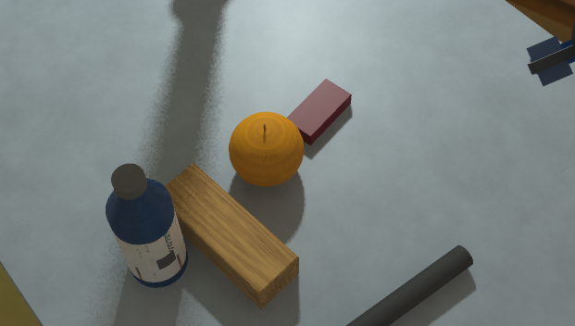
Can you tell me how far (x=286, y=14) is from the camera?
3.316 feet

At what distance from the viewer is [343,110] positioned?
36.44 inches

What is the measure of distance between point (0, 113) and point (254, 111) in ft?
1.018

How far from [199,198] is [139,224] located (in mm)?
124

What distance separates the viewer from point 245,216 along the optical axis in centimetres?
80.8

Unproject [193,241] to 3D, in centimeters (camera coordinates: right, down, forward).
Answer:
(-10.1, 8.4, 83.0)

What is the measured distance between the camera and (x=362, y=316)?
2.534ft

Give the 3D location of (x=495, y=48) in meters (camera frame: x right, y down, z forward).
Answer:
(0.259, -0.142, 0.975)

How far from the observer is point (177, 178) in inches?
32.79

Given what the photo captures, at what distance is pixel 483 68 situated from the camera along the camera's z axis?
3.144 ft

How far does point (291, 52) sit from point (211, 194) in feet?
0.810

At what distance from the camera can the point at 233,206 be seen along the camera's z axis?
2.670 feet

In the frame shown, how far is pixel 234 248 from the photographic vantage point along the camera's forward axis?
78.9 cm

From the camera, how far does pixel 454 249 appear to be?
0.810m

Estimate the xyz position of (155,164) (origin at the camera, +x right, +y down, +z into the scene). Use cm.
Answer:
(-15.3, 0.2, 89.4)
